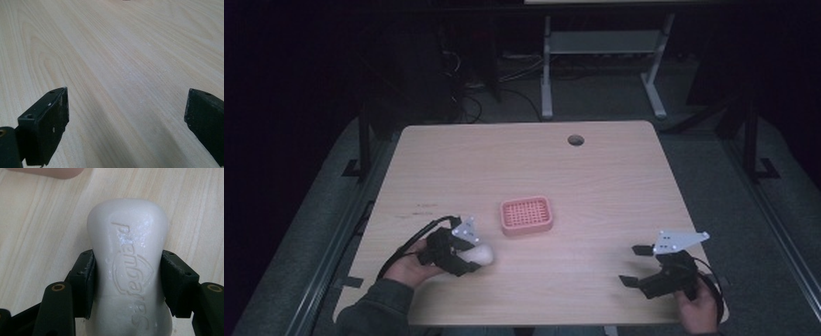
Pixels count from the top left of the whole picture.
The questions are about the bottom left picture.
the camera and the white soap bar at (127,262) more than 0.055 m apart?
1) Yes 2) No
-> 1)
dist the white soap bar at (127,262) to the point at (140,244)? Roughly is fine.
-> 0.01 m.
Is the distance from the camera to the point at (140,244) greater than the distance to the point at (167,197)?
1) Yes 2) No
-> 2)
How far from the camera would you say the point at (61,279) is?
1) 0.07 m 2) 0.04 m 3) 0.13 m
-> 3)
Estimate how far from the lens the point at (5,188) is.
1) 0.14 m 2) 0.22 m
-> 1)
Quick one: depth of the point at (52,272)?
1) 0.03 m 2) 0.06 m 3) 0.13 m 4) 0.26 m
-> 3)
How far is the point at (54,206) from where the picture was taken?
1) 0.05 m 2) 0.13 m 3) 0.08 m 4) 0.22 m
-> 2)
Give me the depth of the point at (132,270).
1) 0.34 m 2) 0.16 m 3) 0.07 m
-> 3)
